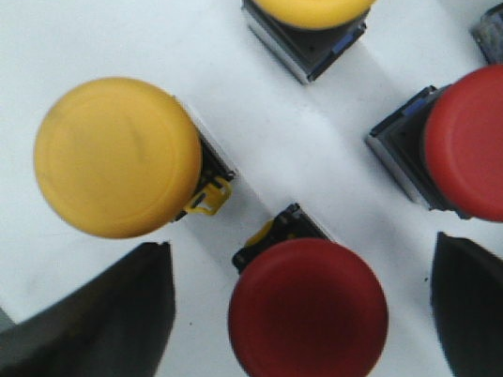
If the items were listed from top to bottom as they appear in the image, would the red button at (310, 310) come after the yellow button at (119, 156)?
yes

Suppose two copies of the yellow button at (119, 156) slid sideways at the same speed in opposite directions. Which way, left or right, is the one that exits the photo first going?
left

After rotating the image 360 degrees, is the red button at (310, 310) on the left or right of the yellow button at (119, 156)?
right

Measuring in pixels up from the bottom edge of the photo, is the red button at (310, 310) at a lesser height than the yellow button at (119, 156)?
yes

